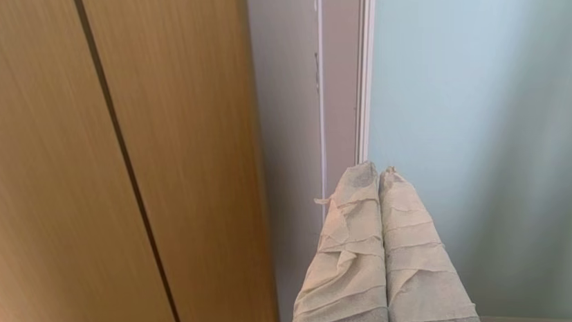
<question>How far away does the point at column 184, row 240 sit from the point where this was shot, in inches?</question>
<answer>25.1 inches.</answer>
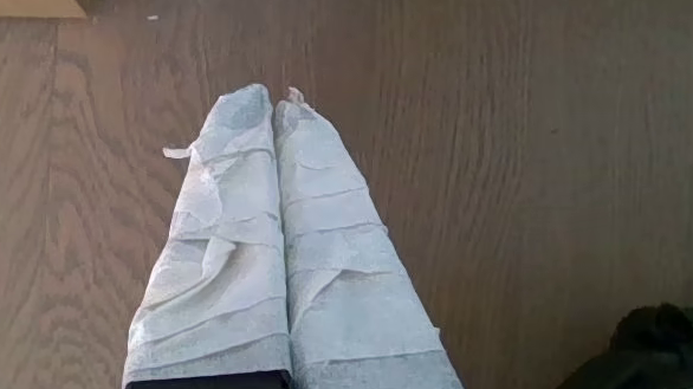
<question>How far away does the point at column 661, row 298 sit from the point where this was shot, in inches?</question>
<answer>28.1 inches.</answer>
